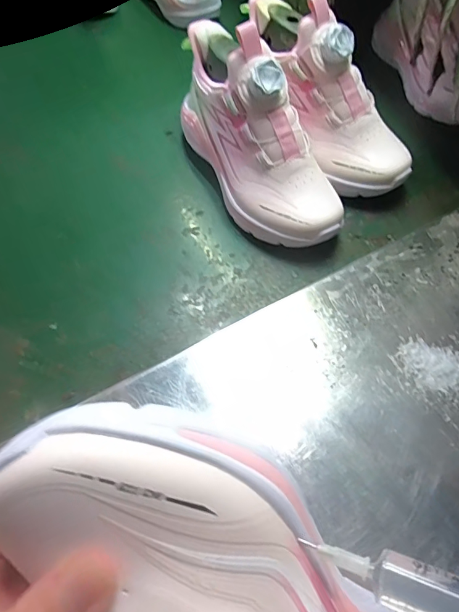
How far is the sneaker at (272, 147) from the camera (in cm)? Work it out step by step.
Edge pixels: (196, 20), (297, 248)
Physical span parallel to the image plane ~ 23.0 cm
Apparent span = sqrt((297 - 196)**2 + (248 - 20)**2) = 249 px
Focal length ~ 430 px
Distance = focal length * physical span / apparent span = 430 * 23.0 / 249 = 39.7 cm
